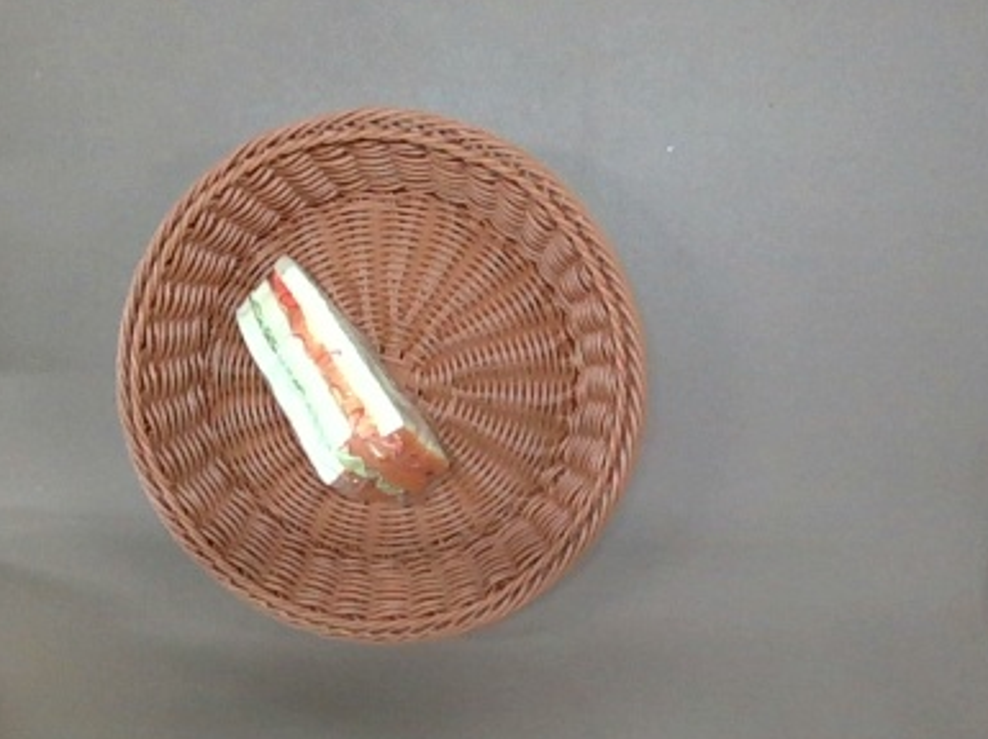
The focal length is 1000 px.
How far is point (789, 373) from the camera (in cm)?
59.9
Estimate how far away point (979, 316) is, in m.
0.59
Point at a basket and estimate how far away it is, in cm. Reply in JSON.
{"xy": [440, 234], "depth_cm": 57.1}
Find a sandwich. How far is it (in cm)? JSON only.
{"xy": [370, 445], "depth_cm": 48.5}
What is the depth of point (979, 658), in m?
0.64
